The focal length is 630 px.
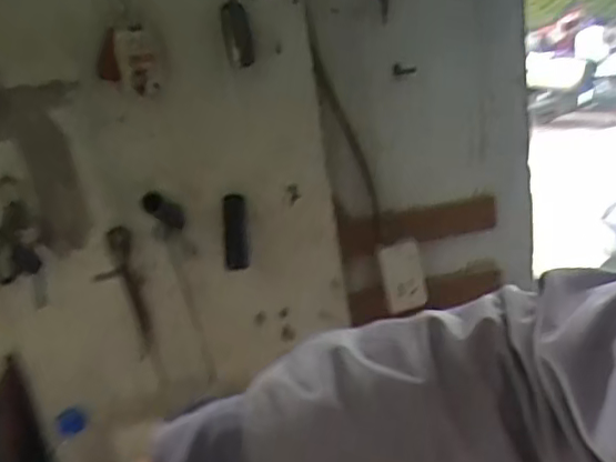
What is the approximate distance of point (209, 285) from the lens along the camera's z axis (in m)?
0.738

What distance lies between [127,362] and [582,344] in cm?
56.5

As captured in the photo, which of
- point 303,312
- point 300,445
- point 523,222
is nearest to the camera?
point 300,445

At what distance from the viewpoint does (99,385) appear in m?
0.749

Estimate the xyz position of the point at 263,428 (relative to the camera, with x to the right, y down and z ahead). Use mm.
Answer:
(-23, 102, 328)

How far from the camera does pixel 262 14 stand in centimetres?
67.1

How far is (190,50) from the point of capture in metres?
0.705

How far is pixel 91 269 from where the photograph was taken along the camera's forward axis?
0.713 m

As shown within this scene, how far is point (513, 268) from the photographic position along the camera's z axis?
0.914 m

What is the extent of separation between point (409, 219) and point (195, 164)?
0.290 metres

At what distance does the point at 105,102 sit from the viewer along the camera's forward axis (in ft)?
2.198

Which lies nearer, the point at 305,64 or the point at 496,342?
the point at 496,342

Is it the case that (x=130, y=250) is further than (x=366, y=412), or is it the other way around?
(x=130, y=250)

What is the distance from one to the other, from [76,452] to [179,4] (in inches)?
20.22

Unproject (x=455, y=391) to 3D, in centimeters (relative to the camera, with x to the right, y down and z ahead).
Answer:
(7.9, 8.6, 33.7)

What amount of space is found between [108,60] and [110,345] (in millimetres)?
317

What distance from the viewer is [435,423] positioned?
333 mm

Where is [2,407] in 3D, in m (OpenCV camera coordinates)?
(-0.354, 0.205, 0.752)

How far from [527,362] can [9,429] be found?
64.8cm

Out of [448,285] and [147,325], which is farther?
[448,285]

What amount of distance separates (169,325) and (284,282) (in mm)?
142

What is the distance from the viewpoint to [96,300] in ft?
2.370

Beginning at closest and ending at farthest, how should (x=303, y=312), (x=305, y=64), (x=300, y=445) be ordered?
(x=300, y=445) < (x=305, y=64) < (x=303, y=312)
